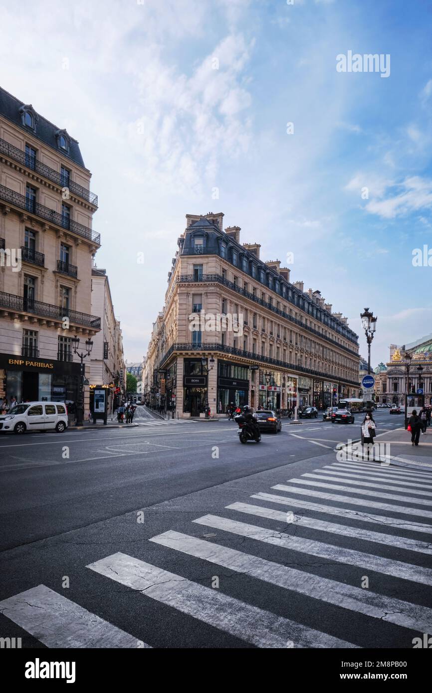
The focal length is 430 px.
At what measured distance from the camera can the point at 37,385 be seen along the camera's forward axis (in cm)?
2952

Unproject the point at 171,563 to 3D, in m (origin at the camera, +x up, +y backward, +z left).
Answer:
(-2.49, -4.93, 0.51)

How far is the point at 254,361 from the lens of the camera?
183 feet

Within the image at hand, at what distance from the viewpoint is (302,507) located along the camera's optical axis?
25.1 feet

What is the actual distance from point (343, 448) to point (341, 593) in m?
14.3

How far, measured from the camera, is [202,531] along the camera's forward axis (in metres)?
6.09

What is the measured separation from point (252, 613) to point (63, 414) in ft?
73.6

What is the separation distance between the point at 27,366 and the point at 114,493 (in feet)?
75.4

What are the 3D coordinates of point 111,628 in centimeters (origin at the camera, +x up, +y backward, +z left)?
(-233, -355, 86)

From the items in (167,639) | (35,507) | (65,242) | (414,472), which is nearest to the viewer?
(167,639)

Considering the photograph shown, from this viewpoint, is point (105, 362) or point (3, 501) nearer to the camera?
point (3, 501)

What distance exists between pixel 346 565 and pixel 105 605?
9.19 ft

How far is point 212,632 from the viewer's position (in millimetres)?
3523

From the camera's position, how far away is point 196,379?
155 feet

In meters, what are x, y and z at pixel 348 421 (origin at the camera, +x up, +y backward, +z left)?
(-7.26, -41.94, -12.95)

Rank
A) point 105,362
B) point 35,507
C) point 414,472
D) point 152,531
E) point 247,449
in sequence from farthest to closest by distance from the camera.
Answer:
1. point 105,362
2. point 247,449
3. point 414,472
4. point 35,507
5. point 152,531

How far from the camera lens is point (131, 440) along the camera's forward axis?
19094 millimetres

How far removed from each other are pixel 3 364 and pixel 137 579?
25.9 m

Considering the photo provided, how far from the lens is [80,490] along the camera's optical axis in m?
8.43

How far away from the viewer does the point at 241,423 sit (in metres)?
18.8

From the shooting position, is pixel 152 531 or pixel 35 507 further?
pixel 35 507

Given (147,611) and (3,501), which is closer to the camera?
(147,611)

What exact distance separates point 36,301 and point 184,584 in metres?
28.4
